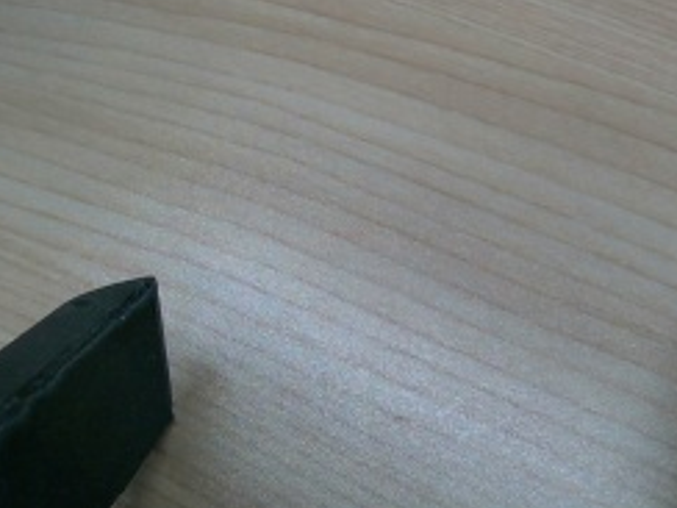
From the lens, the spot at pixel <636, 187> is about 0.110 m away.
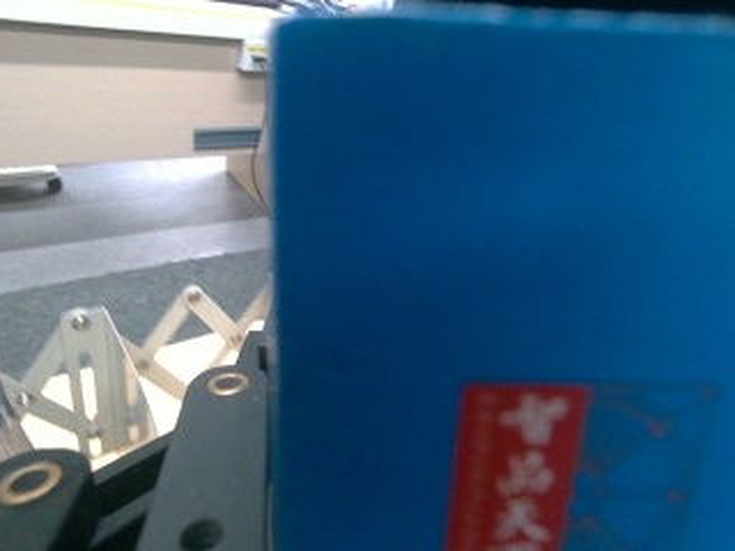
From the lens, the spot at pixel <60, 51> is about 1.149 m away.
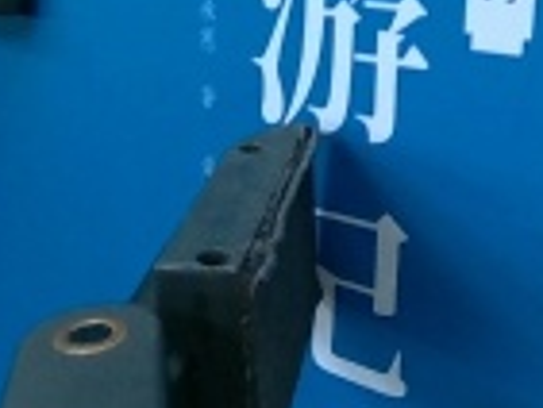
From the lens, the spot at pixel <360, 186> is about 0.097 m away.
